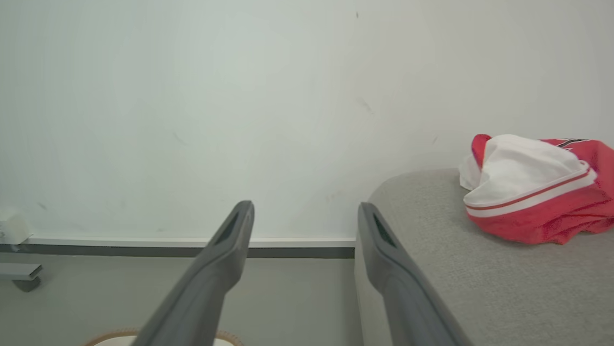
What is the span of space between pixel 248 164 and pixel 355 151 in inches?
10.11

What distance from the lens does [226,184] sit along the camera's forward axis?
0.674 m

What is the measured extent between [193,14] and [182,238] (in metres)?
0.568

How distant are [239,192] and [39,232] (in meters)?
0.685

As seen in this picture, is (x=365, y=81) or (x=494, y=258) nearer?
(x=494, y=258)

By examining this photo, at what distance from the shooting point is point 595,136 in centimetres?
55.7

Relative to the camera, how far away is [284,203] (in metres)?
0.689

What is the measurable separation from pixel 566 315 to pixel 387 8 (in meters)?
0.516

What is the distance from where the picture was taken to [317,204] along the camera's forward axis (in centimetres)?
68.3

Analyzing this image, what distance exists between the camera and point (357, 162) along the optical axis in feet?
2.055

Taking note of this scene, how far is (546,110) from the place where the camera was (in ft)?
1.787

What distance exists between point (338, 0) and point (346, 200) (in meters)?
0.425

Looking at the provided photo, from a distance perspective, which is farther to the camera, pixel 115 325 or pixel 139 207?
pixel 139 207

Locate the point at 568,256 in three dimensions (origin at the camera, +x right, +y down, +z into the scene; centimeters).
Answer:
(26.3, 8.3, 24.4)

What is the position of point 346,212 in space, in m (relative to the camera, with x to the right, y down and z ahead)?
(0.104, 0.106, 0.690)

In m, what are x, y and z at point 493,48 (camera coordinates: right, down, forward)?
(0.358, -0.240, 0.506)

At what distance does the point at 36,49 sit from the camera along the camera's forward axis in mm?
557

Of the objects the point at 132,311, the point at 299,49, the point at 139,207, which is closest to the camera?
the point at 299,49

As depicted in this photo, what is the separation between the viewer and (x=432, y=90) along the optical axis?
0.548m

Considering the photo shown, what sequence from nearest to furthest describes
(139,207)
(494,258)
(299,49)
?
(494,258) → (299,49) → (139,207)

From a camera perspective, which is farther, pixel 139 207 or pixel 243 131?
pixel 139 207

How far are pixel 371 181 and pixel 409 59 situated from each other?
0.275 meters

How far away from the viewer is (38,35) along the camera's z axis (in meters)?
0.545
